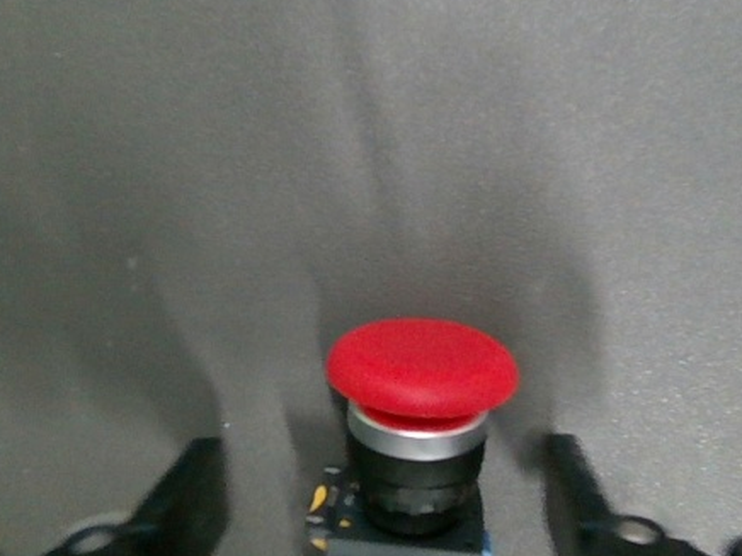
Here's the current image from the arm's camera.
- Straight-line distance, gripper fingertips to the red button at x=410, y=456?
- 4.3 cm.
